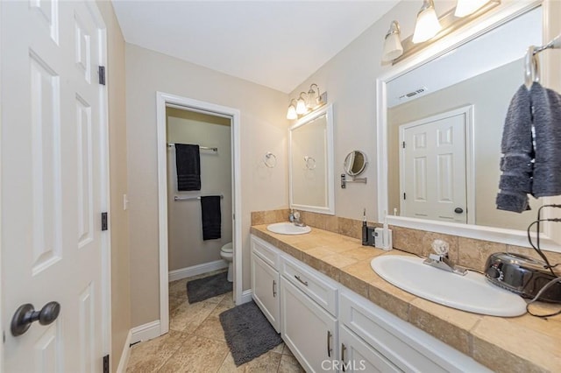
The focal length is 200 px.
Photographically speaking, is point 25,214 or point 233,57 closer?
point 25,214

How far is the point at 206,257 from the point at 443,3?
3439 millimetres

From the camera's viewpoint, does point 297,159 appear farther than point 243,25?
Yes

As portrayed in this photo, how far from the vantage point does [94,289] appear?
0.93m

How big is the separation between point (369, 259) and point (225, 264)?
251 centimetres

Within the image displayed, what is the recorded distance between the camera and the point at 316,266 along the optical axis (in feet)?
3.88

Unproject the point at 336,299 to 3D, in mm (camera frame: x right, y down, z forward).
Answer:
(297, 606, 1042)

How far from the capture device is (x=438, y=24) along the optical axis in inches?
40.9

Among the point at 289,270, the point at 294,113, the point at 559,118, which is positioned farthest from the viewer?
the point at 294,113

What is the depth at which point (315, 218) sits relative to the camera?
2.04 meters

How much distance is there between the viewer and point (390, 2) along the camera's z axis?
1270 millimetres

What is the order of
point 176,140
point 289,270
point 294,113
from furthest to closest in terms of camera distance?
point 176,140 → point 294,113 → point 289,270

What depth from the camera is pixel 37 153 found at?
1.88 feet

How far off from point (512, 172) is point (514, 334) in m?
0.52

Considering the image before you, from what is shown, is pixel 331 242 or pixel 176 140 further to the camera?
pixel 176 140

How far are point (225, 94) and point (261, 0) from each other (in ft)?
3.06

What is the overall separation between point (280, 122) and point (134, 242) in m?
1.88

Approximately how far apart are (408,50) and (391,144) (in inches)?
23.1

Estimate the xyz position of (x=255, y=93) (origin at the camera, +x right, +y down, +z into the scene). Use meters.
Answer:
(-0.28, -1.06, 2.21)

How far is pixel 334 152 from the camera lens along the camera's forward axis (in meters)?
1.81

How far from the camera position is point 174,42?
161 centimetres

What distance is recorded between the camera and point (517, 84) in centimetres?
86

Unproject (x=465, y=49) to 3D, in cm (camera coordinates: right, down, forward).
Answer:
(97, -72, 103)
